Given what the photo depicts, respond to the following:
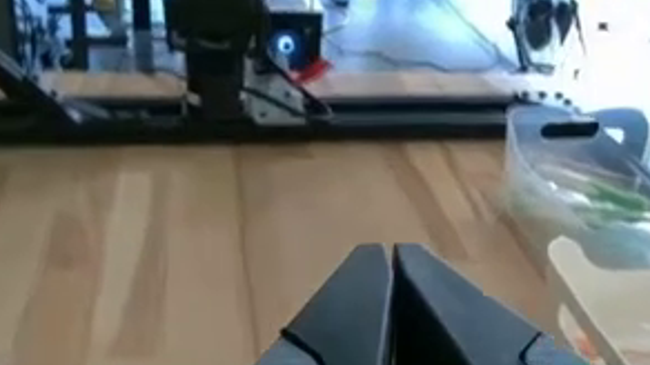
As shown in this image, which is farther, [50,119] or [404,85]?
[404,85]

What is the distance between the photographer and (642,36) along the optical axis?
154.26 inches

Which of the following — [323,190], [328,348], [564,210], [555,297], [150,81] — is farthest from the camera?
[150,81]

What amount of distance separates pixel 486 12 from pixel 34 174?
12.056 ft

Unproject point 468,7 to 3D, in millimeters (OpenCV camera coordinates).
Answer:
(815, -991, 4057)

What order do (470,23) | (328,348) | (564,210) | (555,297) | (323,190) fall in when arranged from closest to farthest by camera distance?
(328,348), (555,297), (564,210), (323,190), (470,23)

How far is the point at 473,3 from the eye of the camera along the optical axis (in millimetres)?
4156

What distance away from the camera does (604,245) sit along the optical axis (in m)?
0.454

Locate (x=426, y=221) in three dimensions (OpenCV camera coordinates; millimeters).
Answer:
(81, 30, 580)

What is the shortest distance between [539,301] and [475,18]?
357.8cm

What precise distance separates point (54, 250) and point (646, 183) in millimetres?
491

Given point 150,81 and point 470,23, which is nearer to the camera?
point 150,81

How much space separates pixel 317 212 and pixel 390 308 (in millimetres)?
501

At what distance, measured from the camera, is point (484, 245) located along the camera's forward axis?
55.5cm

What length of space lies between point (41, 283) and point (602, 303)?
35.4 centimetres

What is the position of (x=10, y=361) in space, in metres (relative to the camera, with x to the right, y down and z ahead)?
(-0.178, 0.101, 0.417)

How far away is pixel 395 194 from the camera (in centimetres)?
61.8

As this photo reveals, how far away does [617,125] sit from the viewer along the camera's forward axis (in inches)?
28.51

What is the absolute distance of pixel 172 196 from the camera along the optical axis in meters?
0.592

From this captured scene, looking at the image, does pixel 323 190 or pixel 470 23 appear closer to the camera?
pixel 323 190

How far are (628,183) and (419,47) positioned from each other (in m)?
2.780

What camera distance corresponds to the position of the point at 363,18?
3717mm

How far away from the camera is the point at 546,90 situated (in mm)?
822
